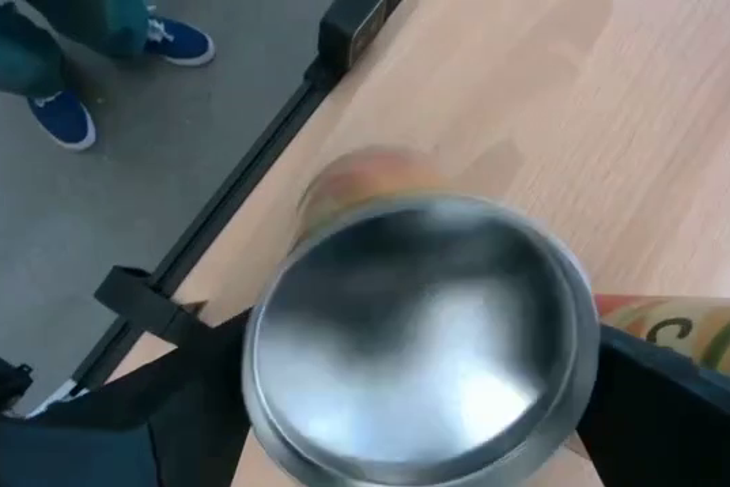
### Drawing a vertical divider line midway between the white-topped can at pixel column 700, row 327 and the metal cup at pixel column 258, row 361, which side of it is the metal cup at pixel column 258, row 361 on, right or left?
Left.

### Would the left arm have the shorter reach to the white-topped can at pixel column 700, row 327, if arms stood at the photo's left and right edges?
No.

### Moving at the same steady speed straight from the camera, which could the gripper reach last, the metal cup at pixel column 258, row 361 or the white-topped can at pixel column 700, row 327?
The white-topped can.

